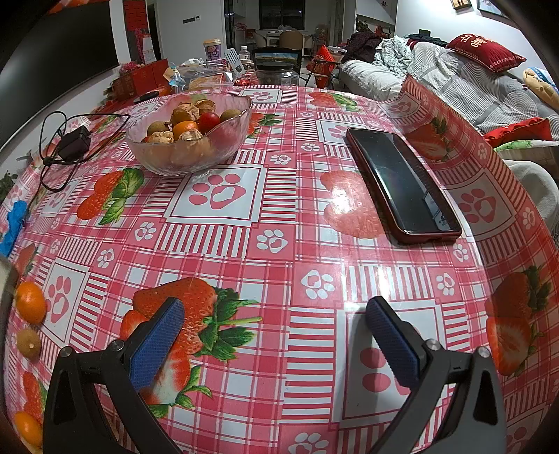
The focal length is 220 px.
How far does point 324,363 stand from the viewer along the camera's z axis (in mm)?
95

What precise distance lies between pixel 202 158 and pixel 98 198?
132 mm

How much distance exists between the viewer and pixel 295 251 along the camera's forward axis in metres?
0.13

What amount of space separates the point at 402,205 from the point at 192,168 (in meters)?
0.17

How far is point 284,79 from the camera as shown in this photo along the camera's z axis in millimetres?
512

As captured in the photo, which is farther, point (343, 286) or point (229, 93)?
point (229, 93)

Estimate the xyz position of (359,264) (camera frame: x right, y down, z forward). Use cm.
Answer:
(5.4, 1.7, 12.8)

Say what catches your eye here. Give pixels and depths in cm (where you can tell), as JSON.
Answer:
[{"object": "longan", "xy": [28, 342]}, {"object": "red case", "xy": [401, 183], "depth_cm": 16.3}, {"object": "glass bowl", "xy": [223, 147]}]

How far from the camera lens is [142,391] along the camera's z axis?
0.261ft

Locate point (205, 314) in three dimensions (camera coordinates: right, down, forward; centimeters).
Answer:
(-3.8, 4.2, 11.0)

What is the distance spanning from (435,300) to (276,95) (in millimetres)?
359

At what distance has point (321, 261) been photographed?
13.0 cm

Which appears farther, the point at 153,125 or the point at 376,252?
the point at 153,125

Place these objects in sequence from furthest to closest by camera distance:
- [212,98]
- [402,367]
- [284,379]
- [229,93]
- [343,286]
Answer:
[229,93] > [212,98] > [343,286] > [284,379] > [402,367]

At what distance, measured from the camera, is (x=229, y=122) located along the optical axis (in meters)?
0.15

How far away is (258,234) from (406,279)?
10.4 cm

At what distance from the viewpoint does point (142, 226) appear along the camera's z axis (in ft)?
0.48

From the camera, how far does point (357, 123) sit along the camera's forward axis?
0.816 ft
